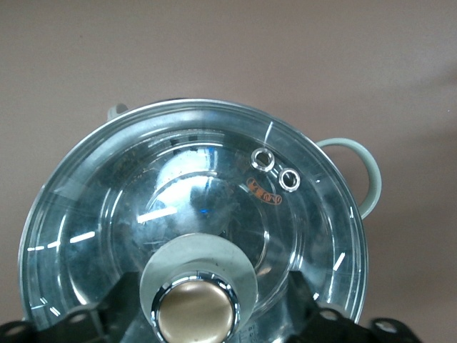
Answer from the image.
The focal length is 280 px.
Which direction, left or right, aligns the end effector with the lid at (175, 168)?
Left.
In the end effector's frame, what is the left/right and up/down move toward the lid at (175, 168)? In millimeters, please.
Left by 30 mm, then up by 63 mm.
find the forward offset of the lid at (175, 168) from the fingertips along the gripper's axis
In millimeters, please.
~42 mm.
